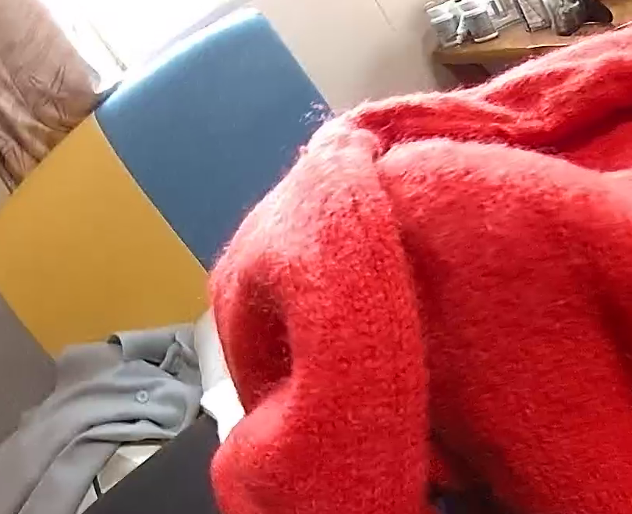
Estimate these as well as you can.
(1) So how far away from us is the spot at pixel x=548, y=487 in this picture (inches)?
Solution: 2.5in.
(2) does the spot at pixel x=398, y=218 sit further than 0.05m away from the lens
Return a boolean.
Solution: True
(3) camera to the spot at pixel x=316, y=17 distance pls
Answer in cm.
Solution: 112.3cm.
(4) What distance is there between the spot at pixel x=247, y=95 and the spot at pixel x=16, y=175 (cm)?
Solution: 58.5cm.
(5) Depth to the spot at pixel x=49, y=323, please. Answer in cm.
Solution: 87.5cm.
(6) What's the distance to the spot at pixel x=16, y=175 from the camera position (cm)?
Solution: 97.5cm.
